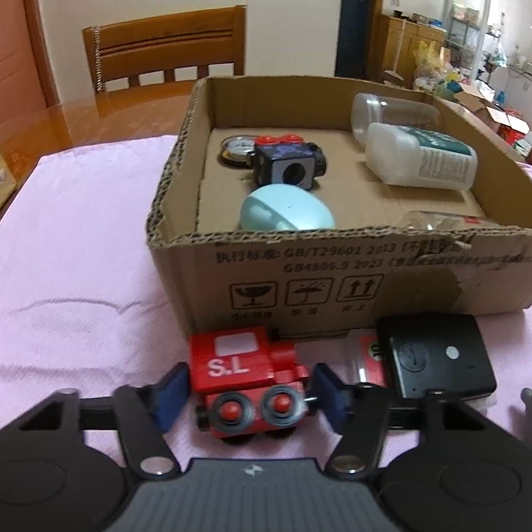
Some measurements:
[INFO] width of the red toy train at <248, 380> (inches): 2
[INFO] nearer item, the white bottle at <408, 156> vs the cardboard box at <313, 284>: cardboard box
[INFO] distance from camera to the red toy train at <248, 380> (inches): 5
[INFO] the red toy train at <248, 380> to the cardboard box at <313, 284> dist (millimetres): 48
